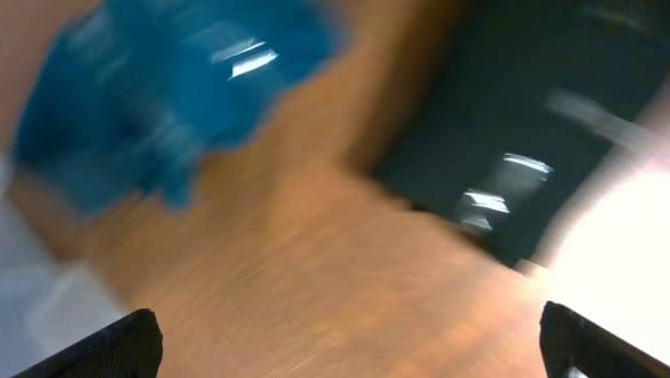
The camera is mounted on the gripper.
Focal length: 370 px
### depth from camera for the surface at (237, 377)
290 mm

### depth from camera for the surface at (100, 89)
235 mm

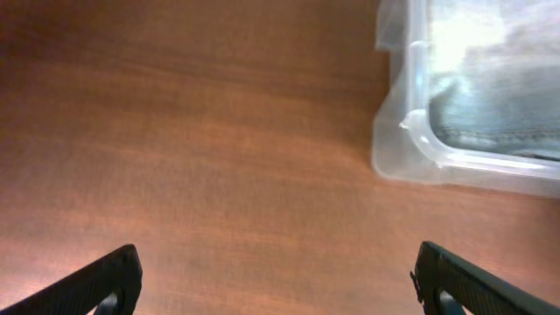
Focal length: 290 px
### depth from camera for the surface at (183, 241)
289 mm

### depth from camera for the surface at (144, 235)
289 mm

